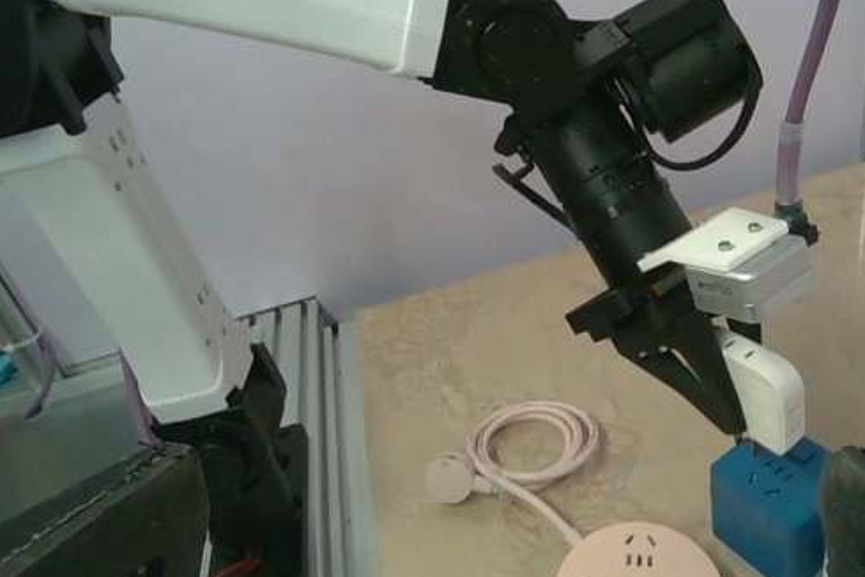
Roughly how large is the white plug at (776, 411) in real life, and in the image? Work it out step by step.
Real size: about 5.5 cm
Edges: (755, 344), (788, 449)
Size in the image = sqrt((788 - 755)^2 + (449 - 344)^2) = 110 px
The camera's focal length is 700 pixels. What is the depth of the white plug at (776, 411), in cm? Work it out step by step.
Depth = focal length * real size / size in the image = 700 * 5.5 / 110 = 35.0 cm
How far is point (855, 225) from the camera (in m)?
0.73
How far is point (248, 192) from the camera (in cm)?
72.5
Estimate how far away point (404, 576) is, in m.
0.47
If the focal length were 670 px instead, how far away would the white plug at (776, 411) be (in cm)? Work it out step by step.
Depth = focal length * real size / size in the image = 670 * 5.5 / 110 = 33.5 cm
